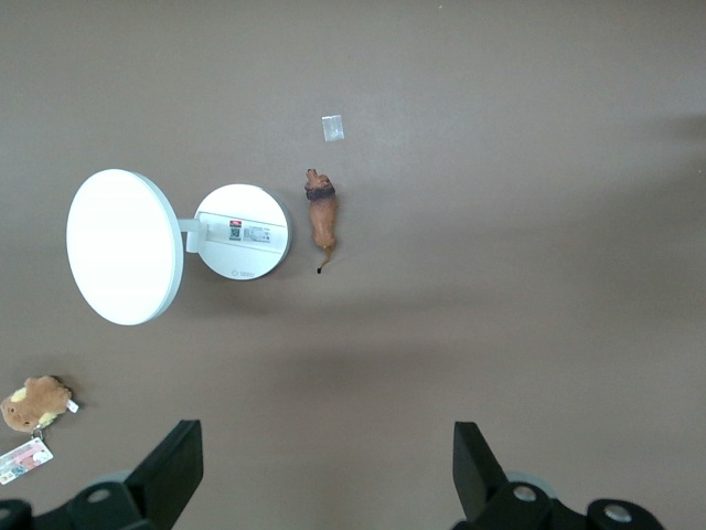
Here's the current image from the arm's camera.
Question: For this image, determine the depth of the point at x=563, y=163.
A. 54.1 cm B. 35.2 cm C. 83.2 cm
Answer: A.

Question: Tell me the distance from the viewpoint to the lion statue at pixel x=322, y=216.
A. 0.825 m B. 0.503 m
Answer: B.

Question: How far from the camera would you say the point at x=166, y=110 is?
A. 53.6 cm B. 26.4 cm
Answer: A.

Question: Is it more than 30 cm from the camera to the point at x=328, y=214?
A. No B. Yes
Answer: B.

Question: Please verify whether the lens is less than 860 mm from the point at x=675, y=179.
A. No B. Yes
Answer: B.

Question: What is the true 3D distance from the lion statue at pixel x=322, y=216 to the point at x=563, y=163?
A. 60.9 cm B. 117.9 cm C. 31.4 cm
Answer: C.

